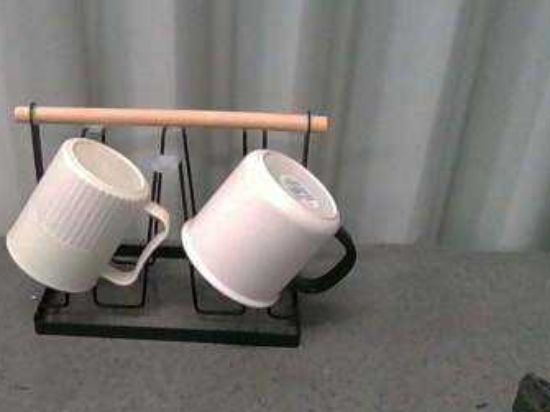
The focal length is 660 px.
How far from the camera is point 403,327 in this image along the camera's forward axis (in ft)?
1.914

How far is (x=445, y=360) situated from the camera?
54.8 cm

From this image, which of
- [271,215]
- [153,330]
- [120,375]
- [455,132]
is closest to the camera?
[271,215]

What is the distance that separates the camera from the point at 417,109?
660 mm

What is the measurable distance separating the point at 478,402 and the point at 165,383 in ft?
0.773

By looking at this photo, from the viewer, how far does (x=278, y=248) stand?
1.531ft

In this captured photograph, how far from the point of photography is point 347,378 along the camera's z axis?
0.515m

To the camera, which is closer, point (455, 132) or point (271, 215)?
point (271, 215)

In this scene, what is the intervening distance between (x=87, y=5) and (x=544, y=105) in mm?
440

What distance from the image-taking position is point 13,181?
0.634 metres

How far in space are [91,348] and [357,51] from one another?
379 mm

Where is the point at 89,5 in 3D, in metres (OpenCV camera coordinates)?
(-0.173, -0.187, 0.600)

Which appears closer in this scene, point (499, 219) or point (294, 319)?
point (294, 319)

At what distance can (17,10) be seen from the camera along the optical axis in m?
0.558

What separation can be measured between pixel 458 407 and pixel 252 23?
38.2 centimetres

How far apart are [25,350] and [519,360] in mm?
404

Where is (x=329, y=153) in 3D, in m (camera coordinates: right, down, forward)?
(0.054, -0.054, 0.702)

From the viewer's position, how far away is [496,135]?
70.8 centimetres

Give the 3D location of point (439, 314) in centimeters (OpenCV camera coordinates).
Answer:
(14.5, 9.8, 60.8)

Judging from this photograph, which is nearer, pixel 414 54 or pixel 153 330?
pixel 153 330

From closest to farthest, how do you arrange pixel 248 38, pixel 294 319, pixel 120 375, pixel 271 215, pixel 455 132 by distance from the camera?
pixel 271 215, pixel 120 375, pixel 294 319, pixel 248 38, pixel 455 132

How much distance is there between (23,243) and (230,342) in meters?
0.187

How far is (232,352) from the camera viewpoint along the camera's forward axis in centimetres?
53.2
